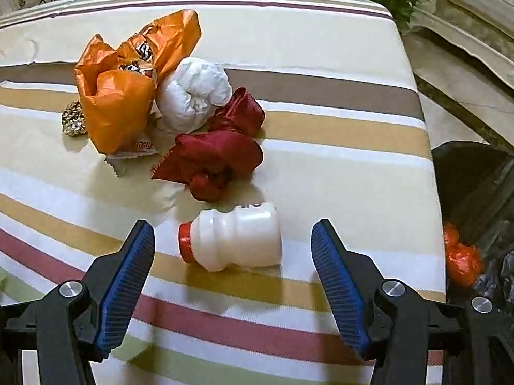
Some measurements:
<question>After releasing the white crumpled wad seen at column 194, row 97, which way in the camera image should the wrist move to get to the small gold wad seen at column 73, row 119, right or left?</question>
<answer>Left</answer>
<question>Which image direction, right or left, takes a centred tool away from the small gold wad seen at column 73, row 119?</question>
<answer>Right</answer>
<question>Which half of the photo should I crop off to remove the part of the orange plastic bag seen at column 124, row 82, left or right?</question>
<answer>Left</answer>
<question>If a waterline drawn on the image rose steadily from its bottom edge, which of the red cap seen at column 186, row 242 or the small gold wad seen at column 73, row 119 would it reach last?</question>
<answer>The small gold wad</answer>
